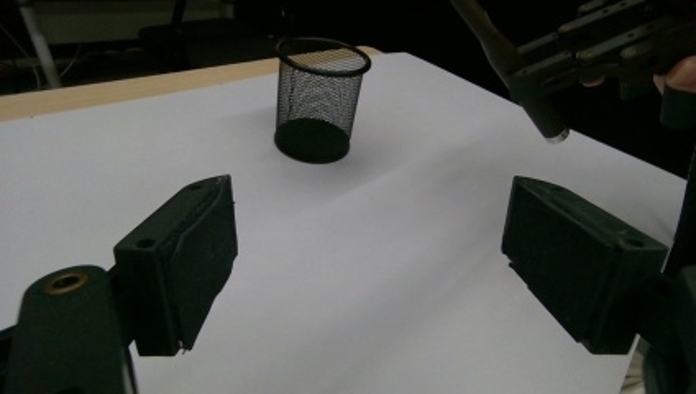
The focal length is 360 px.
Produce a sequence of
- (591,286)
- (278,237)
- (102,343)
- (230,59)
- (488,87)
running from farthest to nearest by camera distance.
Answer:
(488,87), (230,59), (278,237), (591,286), (102,343)

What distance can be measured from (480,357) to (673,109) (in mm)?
234

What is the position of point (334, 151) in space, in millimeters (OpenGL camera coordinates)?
(-14, 47, -368)

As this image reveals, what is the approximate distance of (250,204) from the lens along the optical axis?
1.010ft

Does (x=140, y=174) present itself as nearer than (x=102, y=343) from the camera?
No

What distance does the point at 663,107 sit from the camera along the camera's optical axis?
26.9 cm

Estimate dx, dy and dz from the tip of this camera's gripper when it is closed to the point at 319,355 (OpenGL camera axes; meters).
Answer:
(-0.027, -0.095, -0.106)

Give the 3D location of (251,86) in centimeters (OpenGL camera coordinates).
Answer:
(-12.8, 14.8, -47.6)

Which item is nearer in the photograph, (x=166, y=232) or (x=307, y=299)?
(x=166, y=232)

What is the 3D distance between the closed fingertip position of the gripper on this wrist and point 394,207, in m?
0.228

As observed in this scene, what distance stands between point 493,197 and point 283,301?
0.248 m

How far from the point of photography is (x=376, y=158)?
0.395 metres

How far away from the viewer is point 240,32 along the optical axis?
125.0 cm

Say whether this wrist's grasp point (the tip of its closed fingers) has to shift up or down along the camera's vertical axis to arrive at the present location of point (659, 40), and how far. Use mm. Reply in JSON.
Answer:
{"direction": "up", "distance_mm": 93}

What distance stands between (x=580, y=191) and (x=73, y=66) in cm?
211.2

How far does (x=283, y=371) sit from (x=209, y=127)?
0.910 ft

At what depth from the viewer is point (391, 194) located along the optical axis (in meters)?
0.350

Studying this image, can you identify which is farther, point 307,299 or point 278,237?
point 278,237

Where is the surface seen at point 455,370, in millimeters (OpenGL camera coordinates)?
(68, -110, -225)

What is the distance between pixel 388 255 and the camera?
0.290m

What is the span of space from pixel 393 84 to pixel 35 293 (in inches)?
21.87

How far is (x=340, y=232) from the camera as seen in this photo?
0.985 feet

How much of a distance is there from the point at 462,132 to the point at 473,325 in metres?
0.297

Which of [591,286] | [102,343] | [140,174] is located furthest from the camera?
[140,174]

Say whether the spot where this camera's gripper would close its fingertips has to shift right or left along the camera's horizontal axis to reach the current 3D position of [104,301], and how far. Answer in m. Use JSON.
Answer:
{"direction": "left", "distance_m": 0.051}

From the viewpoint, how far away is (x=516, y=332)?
253mm

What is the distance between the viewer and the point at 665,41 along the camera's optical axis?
0.668 feet
